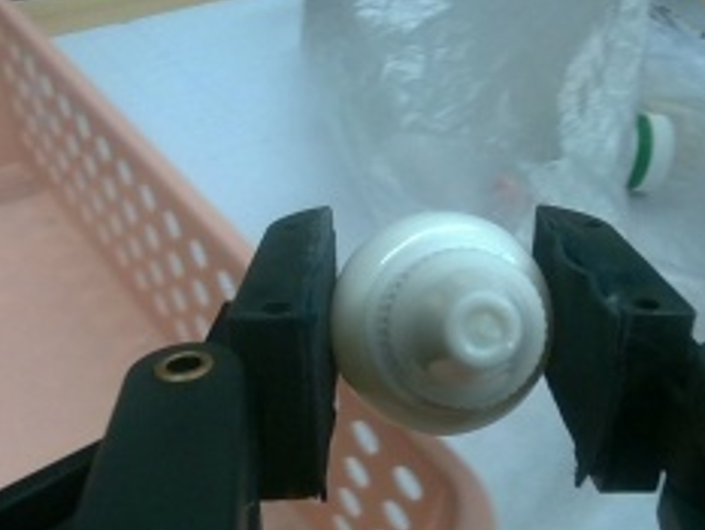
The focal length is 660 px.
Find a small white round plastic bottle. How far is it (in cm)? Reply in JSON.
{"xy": [443, 340], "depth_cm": 8.1}
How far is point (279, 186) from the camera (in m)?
0.317
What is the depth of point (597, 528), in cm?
22.2
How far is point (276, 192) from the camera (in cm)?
31.4
